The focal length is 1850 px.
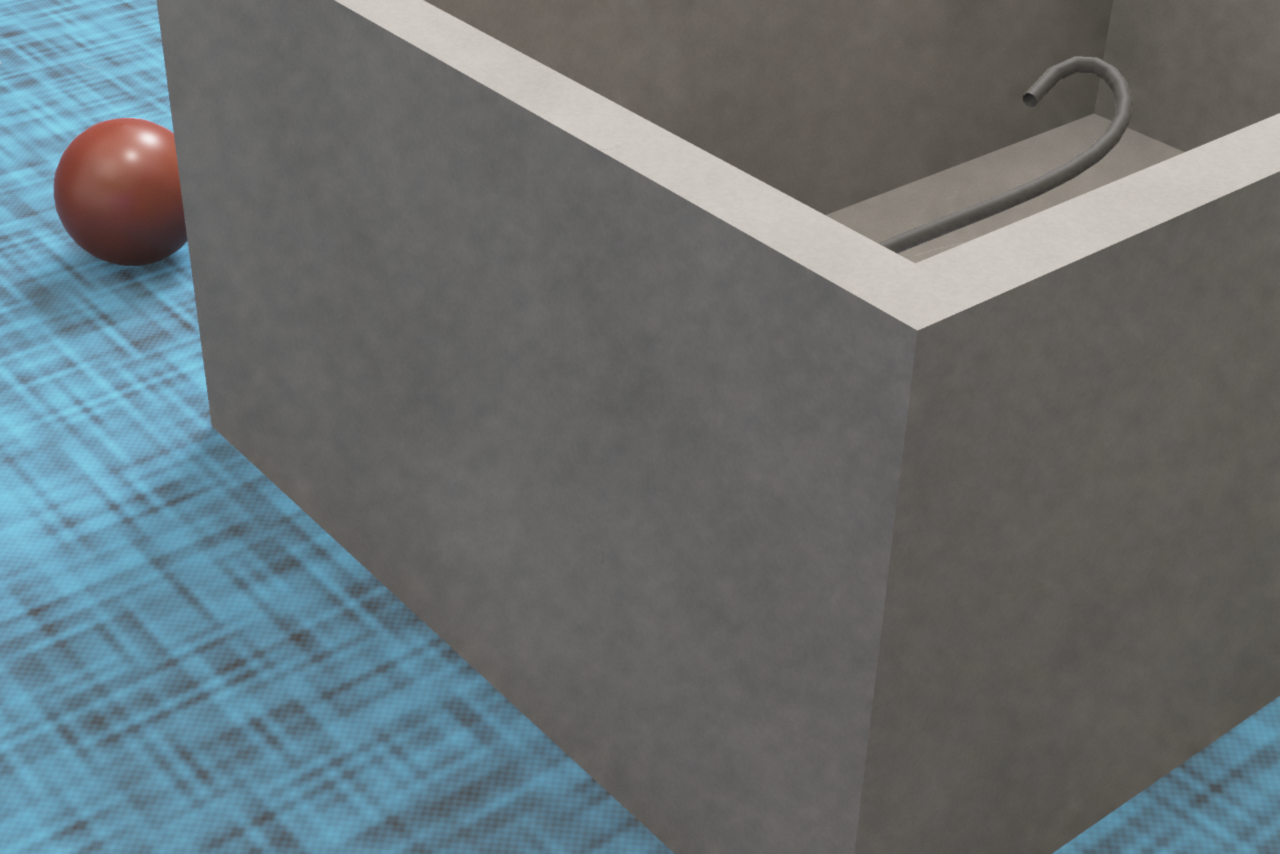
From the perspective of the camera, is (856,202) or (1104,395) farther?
(856,202)

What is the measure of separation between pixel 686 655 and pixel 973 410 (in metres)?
0.072

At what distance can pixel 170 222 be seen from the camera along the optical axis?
456mm

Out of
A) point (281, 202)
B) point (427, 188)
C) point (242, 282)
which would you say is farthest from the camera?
point (242, 282)

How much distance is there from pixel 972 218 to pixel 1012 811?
14.8 centimetres

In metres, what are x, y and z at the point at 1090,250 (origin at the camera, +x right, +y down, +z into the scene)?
(0.057, -0.022, 0.235)

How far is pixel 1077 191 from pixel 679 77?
5.29 inches

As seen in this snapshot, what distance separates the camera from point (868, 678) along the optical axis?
24.9cm

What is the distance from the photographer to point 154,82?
568 millimetres

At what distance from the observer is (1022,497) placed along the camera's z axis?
0.251m

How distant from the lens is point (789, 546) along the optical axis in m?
0.253

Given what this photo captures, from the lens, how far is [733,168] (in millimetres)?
253

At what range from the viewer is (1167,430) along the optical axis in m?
0.269

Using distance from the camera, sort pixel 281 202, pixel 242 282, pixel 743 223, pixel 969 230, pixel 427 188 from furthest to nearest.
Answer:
pixel 969 230, pixel 242 282, pixel 281 202, pixel 427 188, pixel 743 223

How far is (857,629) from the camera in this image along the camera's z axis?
24.7cm

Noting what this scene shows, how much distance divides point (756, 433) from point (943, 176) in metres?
0.286

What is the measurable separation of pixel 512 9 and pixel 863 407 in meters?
0.198

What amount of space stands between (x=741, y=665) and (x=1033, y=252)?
0.253ft

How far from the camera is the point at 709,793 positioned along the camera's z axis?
29.3 cm

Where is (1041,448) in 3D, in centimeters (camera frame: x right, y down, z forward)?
(5.4, 0.3, 24.8)

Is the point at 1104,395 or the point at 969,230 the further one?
the point at 969,230

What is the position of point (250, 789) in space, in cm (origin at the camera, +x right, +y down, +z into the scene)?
(-6.7, 6.3, 31.9)
